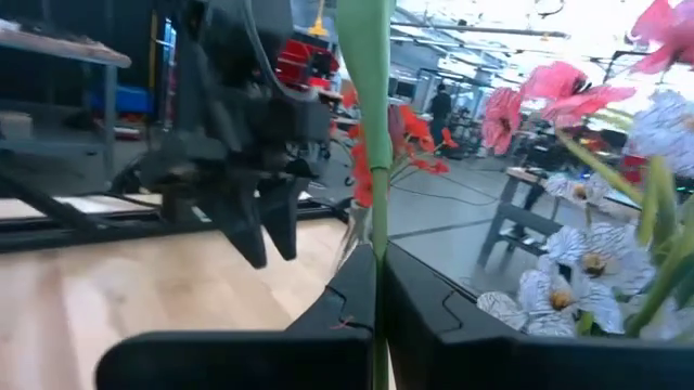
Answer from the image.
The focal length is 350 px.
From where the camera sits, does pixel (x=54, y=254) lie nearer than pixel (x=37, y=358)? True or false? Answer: False.
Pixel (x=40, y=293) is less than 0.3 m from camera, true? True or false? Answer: False.
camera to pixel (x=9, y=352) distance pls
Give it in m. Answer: 0.339
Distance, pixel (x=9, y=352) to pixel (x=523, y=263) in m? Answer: 3.268
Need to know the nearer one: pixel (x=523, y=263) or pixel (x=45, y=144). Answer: pixel (x=45, y=144)
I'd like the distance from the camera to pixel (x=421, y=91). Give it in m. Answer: 5.015
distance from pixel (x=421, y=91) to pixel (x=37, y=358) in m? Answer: 5.146
